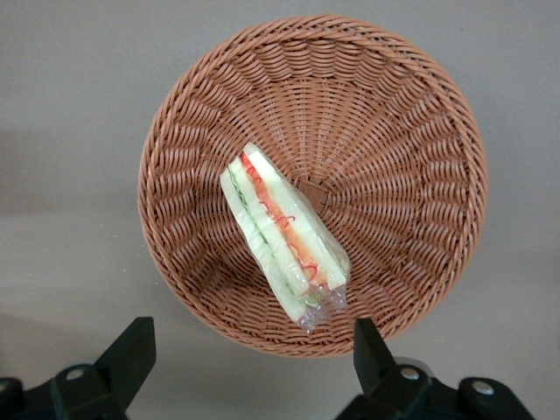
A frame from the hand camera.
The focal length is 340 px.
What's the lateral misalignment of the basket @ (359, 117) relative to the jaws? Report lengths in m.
right: 0.082
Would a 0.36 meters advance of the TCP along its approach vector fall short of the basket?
Nope.
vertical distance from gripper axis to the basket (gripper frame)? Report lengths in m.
up: 0.114
